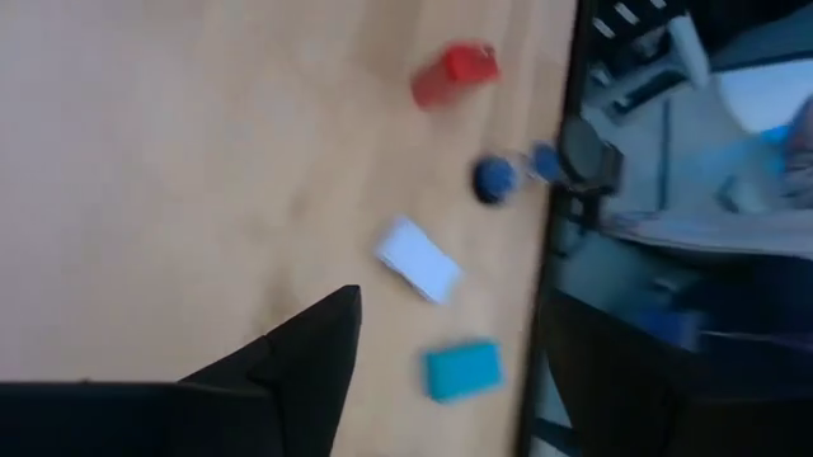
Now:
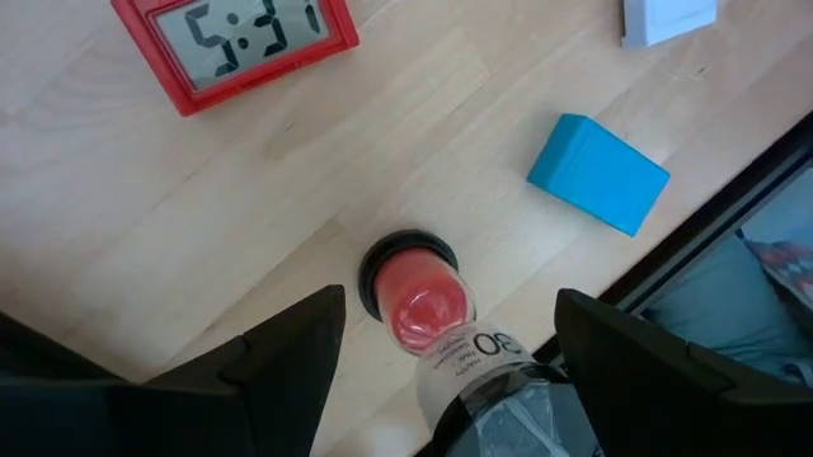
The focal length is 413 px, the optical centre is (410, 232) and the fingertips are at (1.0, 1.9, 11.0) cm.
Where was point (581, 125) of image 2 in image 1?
[438, 358]
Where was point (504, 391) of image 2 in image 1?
out of view
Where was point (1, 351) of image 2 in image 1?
out of view
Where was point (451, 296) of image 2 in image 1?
out of view
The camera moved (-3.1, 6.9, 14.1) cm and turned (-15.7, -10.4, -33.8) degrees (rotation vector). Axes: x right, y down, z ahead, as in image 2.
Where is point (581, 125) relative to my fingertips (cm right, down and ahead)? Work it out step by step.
In image 1: (438, 358)
Lens distortion: small
Corrected for the turn = (438, 358) rotated by (15.7, 10.4, 33.8) degrees = (467, 264)
Parallax in y = 264 - 125 = 139 px
Pixels from centre = 264 - 232 = 32 px
Depth = (focal length * move down - pixels from centre * move ahead) / parallax = (413 * 6.9 - 32 * 14.1) / 139 = (2849.7 - 451.2) / 139 = 2398.5 / 139 = 17.3 cm
Right of the camera = (x - centre x) * depth / focal length = (581 - 410) * 17.3 / 413 = 7.2 cm
Down from the camera = (y - centre y) * depth / focal length = (125 - 232) * 17.3 / 413 = -4.5 cm
From the fingertips = (right, down, depth) - fingertips = (7.2, -4.5, 17.3) - (1.0, 1.9, 11.0) = (6.2, -6.4, 6.3) cm
If I closed now, would that point be between the fingertips? no
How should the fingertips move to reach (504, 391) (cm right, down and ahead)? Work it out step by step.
In image 1: out of view, so can't triangulate
Depth: about 9.8 cm
Right of the camera = (x - centre x) * depth / focal length = (504 - 410) * 9.8 / 413 = 2.2 cm
Down from the camera = (y - centre y) * depth / focal length = (391 - 232) * 9.8 / 413 = 3.8 cm
From the fingertips = (right, down, depth) - fingertips = (2.2, 3.8, 9.8) - (1.0, 1.9, 11.0) = (1.2, 1.9, -1.2) cm
If I closed now, would that point be between the fingertips? maybe
